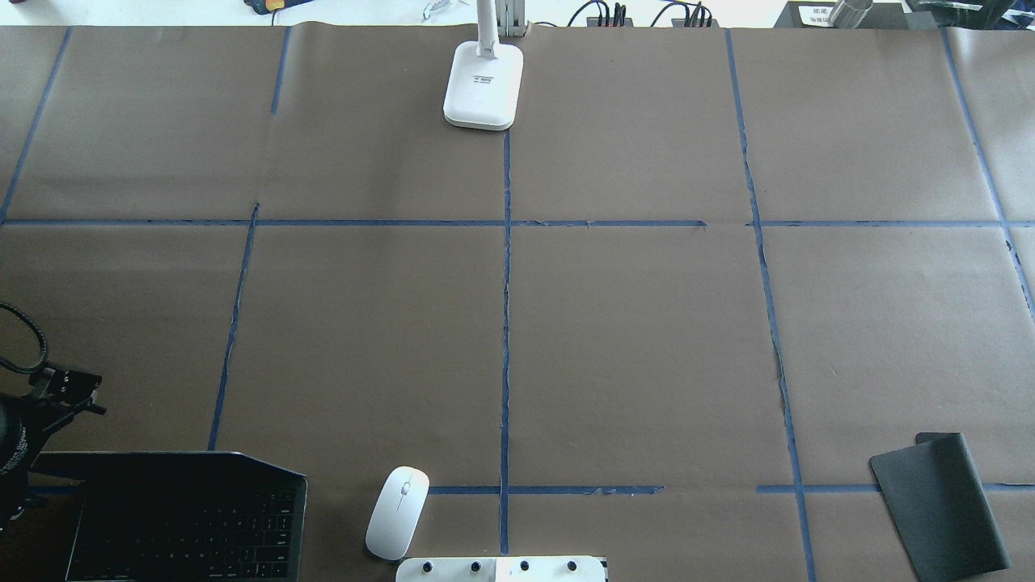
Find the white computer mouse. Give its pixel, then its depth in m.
(403, 495), 0.729 m
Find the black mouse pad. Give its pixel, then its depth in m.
(936, 502), 0.755 m
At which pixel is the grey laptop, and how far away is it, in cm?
(145, 516), 73.1 cm
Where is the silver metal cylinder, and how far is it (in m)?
(848, 14), 1.078 m
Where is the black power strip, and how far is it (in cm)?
(619, 17), 110.7 cm
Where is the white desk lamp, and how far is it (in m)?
(482, 92), 0.957 m
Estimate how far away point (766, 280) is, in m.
0.862
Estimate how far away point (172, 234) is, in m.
0.889
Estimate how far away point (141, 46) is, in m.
1.020
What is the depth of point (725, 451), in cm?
77.5
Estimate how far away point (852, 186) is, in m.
0.929
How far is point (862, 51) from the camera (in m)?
1.025
